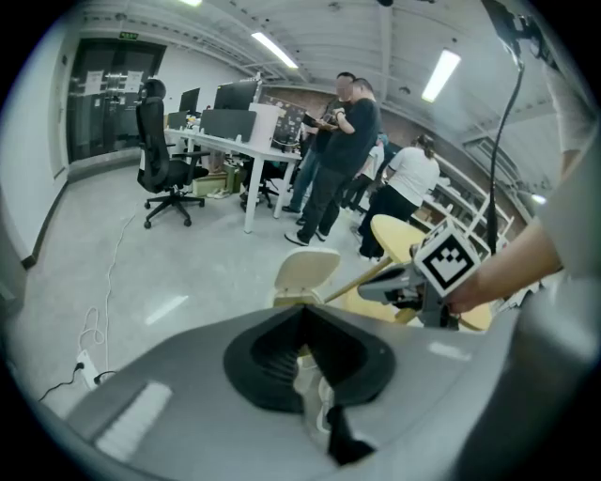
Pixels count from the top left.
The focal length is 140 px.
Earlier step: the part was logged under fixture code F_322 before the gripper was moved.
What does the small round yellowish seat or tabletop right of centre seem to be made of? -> Light-coloured wood
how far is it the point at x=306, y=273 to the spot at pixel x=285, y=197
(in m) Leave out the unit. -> 2.134
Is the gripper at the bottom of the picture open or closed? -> The gripper looks open, with a gap between its black fingers.
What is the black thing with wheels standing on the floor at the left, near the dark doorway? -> It is a black office chair on casters.
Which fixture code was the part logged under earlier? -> F_322
